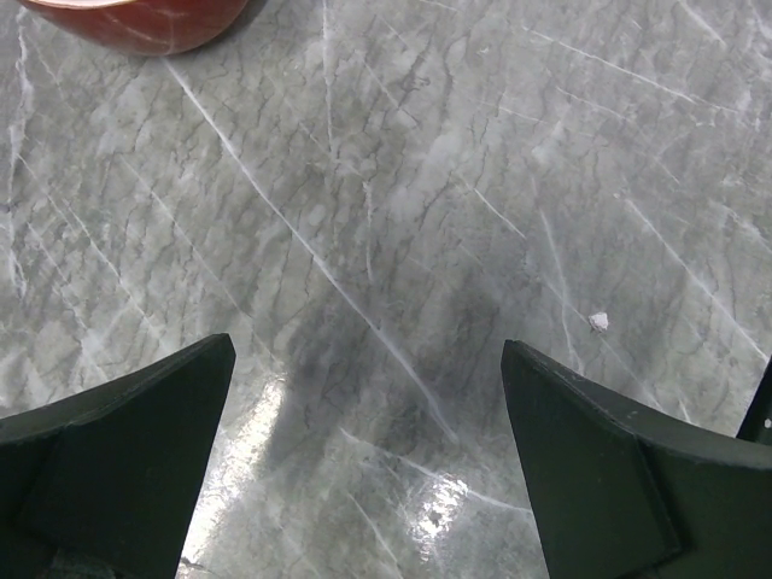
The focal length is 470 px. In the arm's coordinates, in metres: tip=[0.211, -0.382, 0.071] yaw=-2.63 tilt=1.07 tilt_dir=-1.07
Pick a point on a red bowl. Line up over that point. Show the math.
Red bowl: pixel (138, 27)
Where the gripper would land: (369, 357)
Offset right in the picture ≈ -0.091 m
Offset up in the picture ≈ 0.124 m
Picture right, in the arm's axes = (cos(yaw), sin(yaw)) = (cos(-2.63), sin(-2.63)) = (-0.872, -0.490)
Picture up, in the arm's axes = (-sin(yaw), cos(yaw)) = (0.490, -0.872)
Move = offset right * picture right + offset up * picture up = -0.091 * (-0.872, -0.490) + 0.124 * (0.490, -0.872) = (0.140, -0.064) m
Goal = tip + move = (0.211, -0.382) + (0.140, -0.064) = (0.351, -0.446) m
Length of the move = sqrt(0.140^2 + (-0.064)^2) = 0.154 m
Lined up before moving (within 0.02 m)? 0.154 >= 0.02, so no
